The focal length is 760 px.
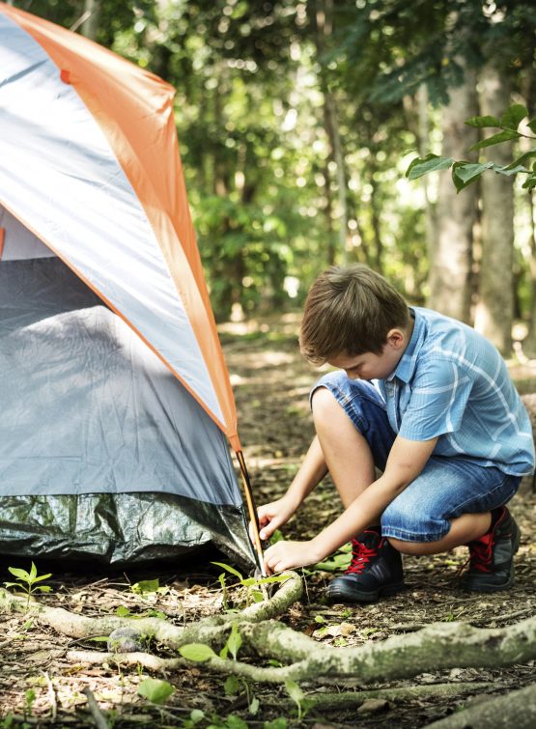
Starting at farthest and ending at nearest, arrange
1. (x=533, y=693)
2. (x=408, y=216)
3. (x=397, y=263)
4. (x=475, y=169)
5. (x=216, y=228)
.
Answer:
(x=397, y=263) > (x=408, y=216) > (x=216, y=228) > (x=475, y=169) > (x=533, y=693)

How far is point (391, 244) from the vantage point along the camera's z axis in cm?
1595

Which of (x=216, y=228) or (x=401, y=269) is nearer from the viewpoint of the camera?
(x=216, y=228)

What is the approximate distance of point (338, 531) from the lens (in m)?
2.07

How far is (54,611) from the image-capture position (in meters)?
2.04

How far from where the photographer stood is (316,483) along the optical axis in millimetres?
2445

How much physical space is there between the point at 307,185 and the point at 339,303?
9.70 m

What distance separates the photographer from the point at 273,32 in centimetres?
828

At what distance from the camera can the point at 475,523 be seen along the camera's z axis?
7.35 ft

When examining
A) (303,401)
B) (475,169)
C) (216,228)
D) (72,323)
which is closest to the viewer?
(475,169)

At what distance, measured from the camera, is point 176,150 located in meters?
3.15

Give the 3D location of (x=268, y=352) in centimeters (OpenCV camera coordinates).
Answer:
(0, -12, 798)

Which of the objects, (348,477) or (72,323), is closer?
(348,477)

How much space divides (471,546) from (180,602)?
2.96 ft

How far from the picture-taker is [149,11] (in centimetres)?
539

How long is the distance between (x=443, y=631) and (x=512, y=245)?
17.2ft

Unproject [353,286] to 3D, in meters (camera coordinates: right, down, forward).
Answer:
(0.23, -0.21, 2.07)

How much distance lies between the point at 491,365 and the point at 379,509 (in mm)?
532

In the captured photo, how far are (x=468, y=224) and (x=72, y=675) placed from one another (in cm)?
519

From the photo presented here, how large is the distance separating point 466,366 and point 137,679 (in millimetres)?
1171

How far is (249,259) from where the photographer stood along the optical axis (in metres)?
9.70

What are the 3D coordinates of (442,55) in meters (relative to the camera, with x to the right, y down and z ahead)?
(1.05, -1.86, 4.58)

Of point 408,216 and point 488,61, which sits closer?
point 488,61
